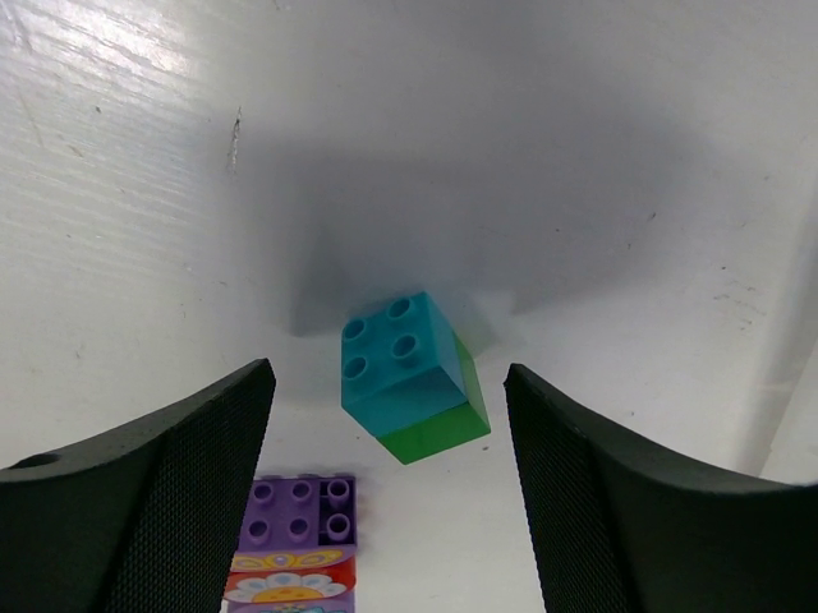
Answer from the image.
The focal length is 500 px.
Does a band rising from the image's bottom edge touch the light blue brick at pixel column 401, row 376 before it touches the purple flat-topped brick at pixel column 294, row 516? Answer: no
A caption banner slides in from one edge of the photo. From which edge, top or bottom, must it come to cover the purple flat-topped brick at pixel column 294, row 516 before the light blue brick at pixel column 401, row 376? Answer: bottom
